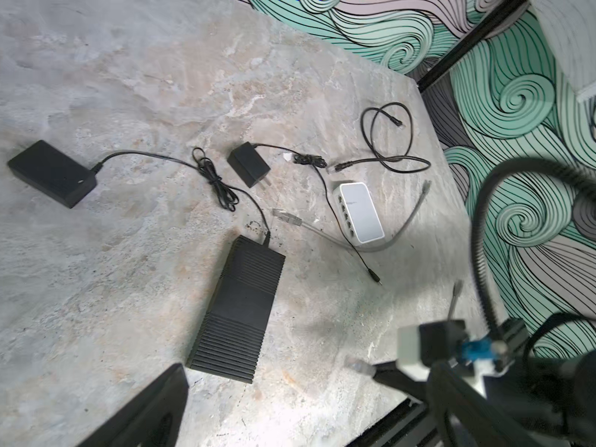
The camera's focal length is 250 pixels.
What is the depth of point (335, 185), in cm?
45.9
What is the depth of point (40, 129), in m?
0.257
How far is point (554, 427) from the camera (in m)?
0.191
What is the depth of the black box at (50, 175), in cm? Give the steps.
Real size ~ 3.7 cm
Edges: (41, 190), (64, 154)
Apparent size = sqrt((64 - 41)**2 + (190 - 154)**2) = 43 px
Distance from the camera = focal length * real size / apparent size = 250 * 3.7 / 43 = 21.5 cm
